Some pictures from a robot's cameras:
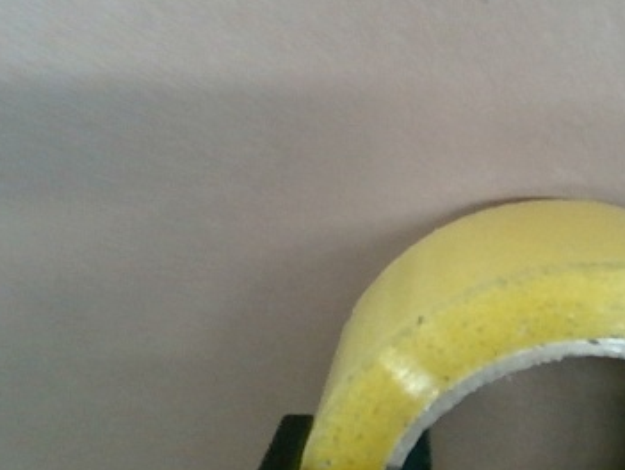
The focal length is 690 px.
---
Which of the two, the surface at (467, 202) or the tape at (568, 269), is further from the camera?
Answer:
surface at (467, 202)
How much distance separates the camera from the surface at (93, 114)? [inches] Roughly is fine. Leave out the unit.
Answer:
7
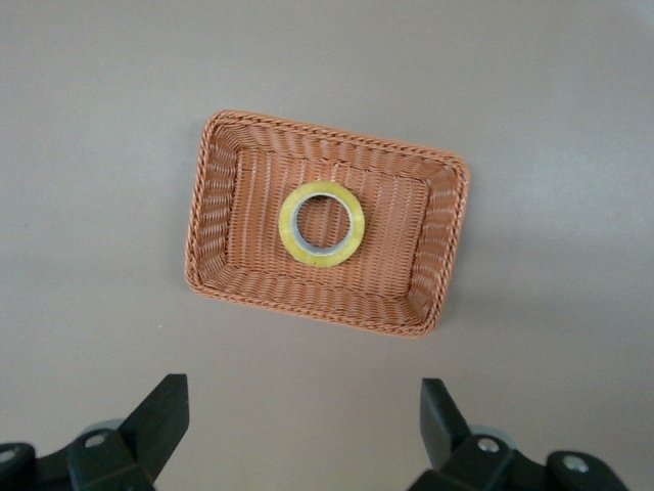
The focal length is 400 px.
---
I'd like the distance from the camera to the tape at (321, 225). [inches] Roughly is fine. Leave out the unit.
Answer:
22
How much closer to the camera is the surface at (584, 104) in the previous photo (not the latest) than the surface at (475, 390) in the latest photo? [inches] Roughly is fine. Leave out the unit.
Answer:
17
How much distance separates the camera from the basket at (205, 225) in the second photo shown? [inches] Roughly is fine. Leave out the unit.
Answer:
21
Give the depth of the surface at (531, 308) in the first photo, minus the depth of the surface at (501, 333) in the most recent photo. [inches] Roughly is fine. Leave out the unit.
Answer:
-19
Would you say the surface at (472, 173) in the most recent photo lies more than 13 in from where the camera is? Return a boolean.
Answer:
True
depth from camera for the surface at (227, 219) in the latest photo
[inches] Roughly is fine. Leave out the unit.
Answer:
22
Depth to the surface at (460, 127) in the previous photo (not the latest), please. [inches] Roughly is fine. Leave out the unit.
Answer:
6
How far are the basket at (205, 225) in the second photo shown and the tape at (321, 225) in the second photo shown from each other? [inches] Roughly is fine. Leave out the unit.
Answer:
6
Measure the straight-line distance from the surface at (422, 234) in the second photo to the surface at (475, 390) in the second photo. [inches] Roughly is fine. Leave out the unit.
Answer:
10
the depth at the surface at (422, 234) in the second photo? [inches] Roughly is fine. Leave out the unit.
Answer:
22
